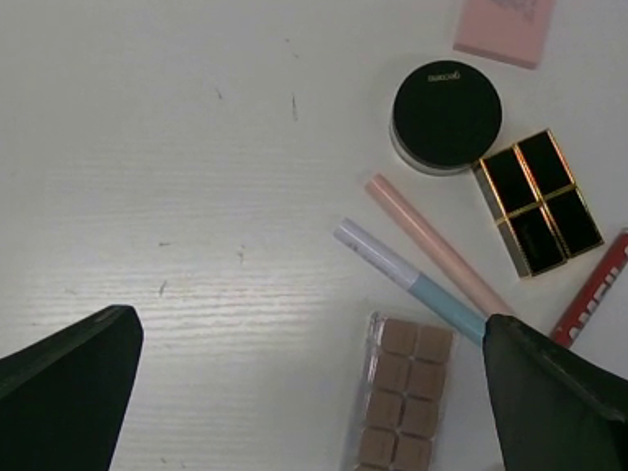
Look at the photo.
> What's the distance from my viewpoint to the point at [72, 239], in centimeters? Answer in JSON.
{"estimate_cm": 38.5}
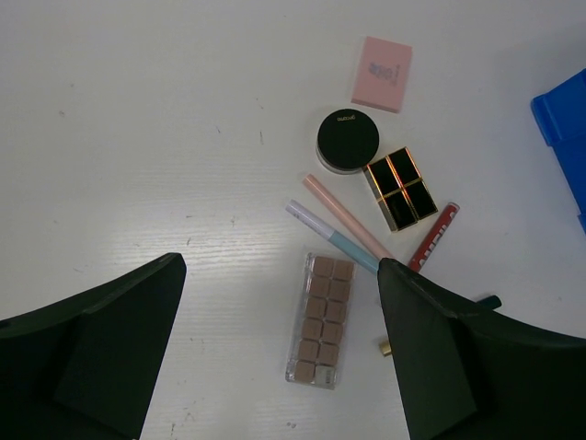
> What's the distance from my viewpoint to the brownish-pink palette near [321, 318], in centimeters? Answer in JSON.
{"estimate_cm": 35.7}
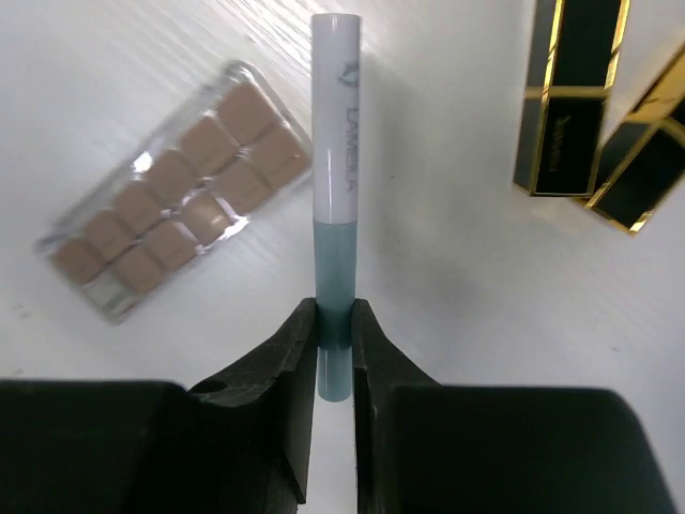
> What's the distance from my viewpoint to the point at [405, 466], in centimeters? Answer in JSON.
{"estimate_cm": 3.0}
